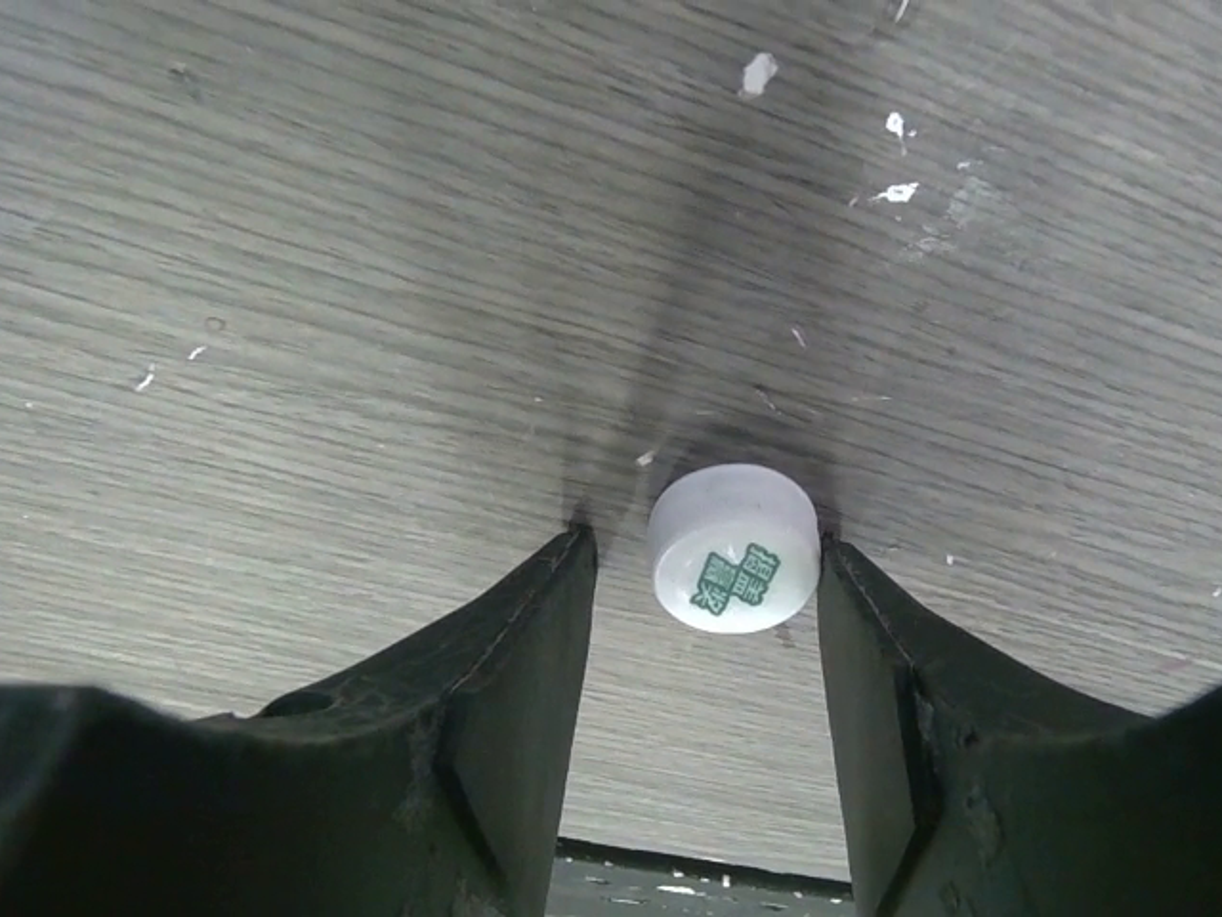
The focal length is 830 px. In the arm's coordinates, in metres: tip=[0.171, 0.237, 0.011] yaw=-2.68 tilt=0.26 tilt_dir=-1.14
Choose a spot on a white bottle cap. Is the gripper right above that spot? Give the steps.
White bottle cap: at (732, 516)
Spot straight below the gripper: (699, 554)
Error right in the image ≈ 0.005 m
Error up in the image ≈ 0.015 m
Image right, in the arm's axes = (cos(yaw), sin(yaw)) = (cos(-2.68), sin(-2.68)) = (-0.895, -0.445)
Image up, in the arm's axes = (-sin(yaw), cos(yaw)) = (0.445, -0.895)
Move = error right × image right + error up × image up = 0.005 × (-0.895, -0.445) + 0.015 × (0.445, -0.895) = (0.002, -0.016) m
Target = tip + move = (0.171, 0.237) + (0.002, -0.016) = (0.173, 0.221) m
Length of the move = √(0.002² + (-0.016)²) = 0.016 m
Lined up (within 0.02 m)? 0.016 < 0.02, so yes
